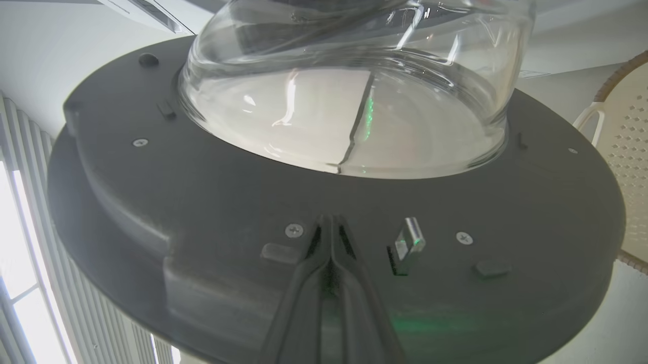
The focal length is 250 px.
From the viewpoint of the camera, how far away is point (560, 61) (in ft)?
1.225
